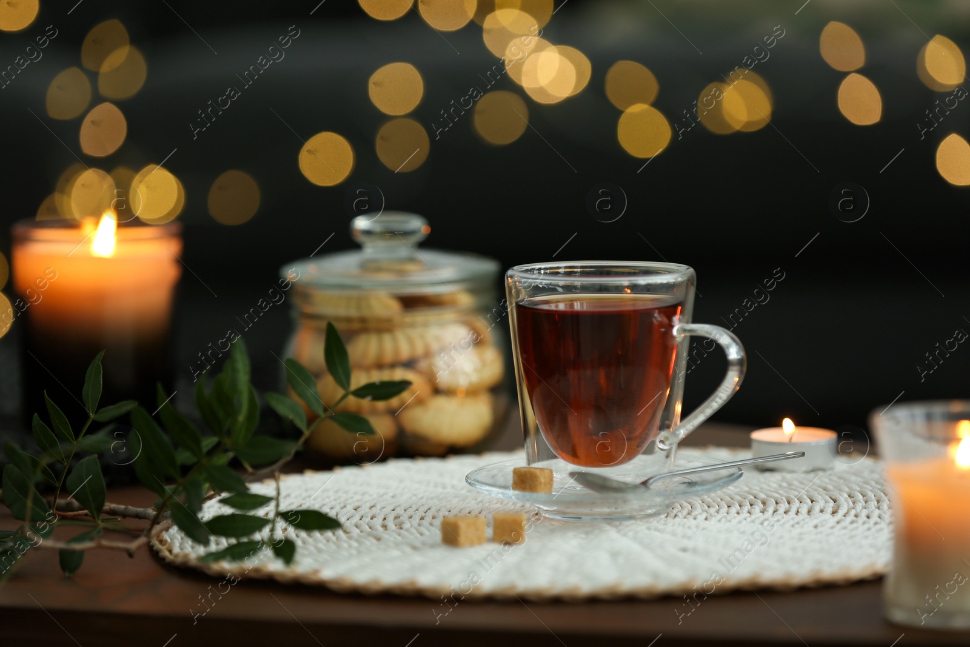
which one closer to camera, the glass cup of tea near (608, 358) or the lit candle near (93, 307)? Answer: Going with the glass cup of tea.
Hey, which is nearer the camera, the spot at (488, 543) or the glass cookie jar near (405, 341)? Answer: Going with the spot at (488, 543).
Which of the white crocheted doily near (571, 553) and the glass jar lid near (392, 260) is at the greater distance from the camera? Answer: Farther: the glass jar lid
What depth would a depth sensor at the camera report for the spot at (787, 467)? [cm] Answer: 75 centimetres or so.
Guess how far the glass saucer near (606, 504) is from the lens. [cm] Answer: 67 centimetres, roughly.
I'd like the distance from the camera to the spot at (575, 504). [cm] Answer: Somewhere near 67 centimetres.
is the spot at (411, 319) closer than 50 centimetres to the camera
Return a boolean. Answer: False
